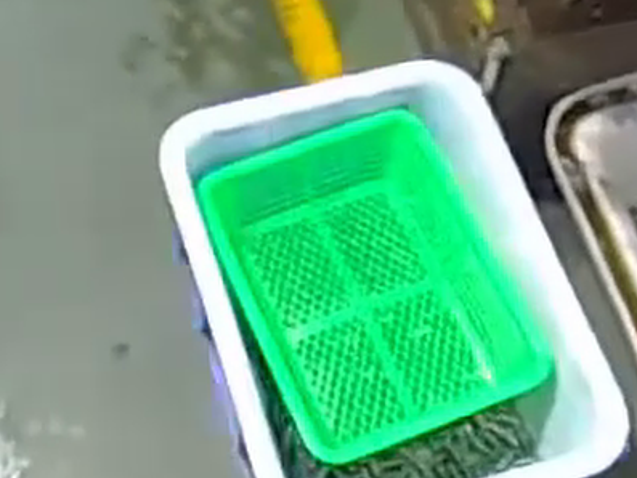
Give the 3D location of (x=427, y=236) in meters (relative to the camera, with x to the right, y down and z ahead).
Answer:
(0.123, -0.003, 1.464)

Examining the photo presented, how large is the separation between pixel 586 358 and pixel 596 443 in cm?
8.4

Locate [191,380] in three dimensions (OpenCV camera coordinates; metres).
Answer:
(-0.137, 0.153, 1.397)

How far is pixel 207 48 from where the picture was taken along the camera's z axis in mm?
1607

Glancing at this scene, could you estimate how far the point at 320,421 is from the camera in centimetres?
130.0

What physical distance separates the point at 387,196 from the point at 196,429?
332 millimetres

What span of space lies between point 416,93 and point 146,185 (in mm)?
317

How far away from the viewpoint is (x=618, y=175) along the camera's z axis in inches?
55.45

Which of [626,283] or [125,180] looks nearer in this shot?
[626,283]

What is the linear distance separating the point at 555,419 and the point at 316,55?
1.899 ft

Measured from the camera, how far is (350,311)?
1404 millimetres

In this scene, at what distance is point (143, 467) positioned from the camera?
4.513 ft

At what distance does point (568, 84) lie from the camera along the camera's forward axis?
1370mm

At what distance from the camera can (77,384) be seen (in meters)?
1.409

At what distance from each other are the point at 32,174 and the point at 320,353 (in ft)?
1.321

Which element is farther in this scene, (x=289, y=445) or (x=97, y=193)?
(x=97, y=193)

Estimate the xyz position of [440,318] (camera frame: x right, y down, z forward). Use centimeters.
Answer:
(13.3, 8.7, 142.1)

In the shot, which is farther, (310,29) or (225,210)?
(310,29)

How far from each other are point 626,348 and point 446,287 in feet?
0.761

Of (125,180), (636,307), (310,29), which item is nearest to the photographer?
(636,307)

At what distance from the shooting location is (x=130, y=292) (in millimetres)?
1429

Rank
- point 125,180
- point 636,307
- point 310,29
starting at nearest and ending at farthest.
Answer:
point 636,307
point 125,180
point 310,29

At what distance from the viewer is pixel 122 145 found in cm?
146.5
